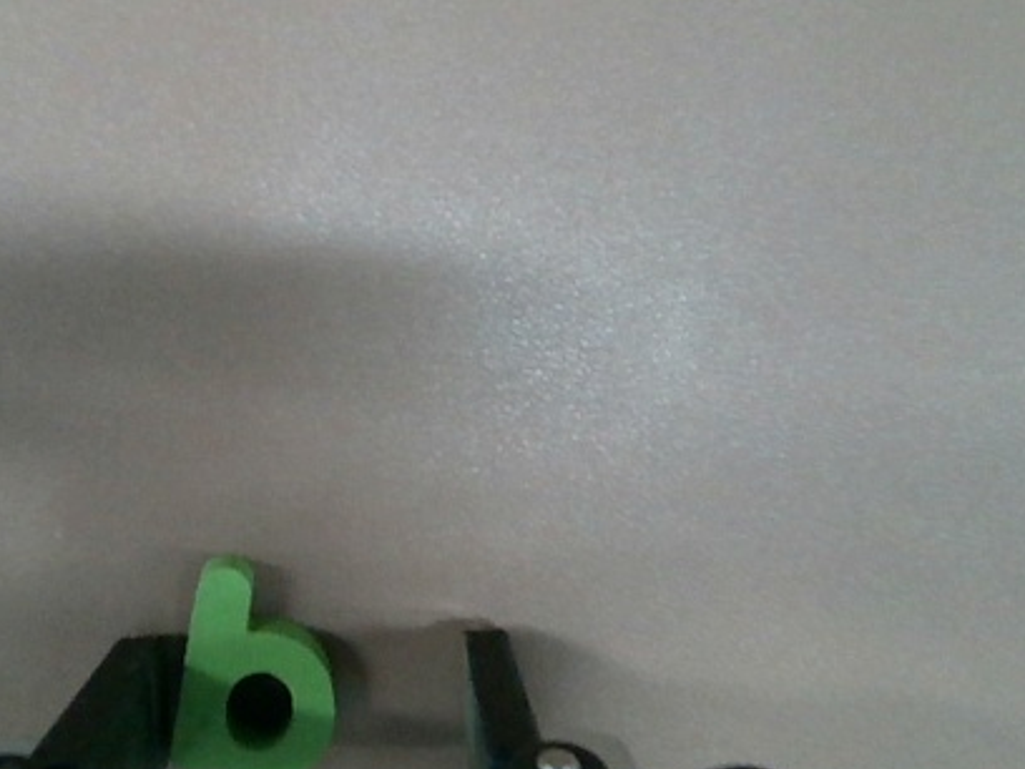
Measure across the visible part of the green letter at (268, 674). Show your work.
True size ≈ 2.2 cm
Edges: (184, 663), (334, 684)
Apparent size = √((334 − 184)² + (684 − 663)²) = 151 px
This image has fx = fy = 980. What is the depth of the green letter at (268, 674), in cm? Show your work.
Distance = focal length × true size / apparent size = 980 × 2.2 / 151 = 14.3 cm
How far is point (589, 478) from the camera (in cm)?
15.4
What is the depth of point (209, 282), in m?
0.151
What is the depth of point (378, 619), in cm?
15.3
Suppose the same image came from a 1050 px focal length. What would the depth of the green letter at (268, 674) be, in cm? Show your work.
Distance = focal length × true size / apparent size = 1050 × 2.2 / 151 = 15.3 cm
